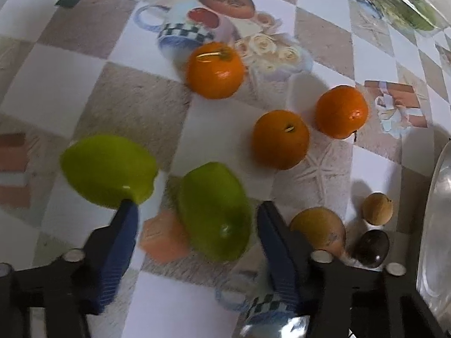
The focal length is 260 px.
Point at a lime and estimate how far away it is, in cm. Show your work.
Pixel: (215, 211)
Edges: (185, 227), (247, 200)
Size in the image = sqrt((247 - 185)^2 + (227 - 200)^2) = 68 px
Physical size: about 3.5 cm
Distance from the camera = focal length * physical size / size in the image = 260 * 3.5 / 68 = 13.4 cm
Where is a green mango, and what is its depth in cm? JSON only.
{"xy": [108, 169], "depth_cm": 12.3}
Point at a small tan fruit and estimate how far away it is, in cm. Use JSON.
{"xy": [377, 207], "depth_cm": 15.1}
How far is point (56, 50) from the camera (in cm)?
17.0
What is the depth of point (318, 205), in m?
0.17
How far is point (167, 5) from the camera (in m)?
0.19
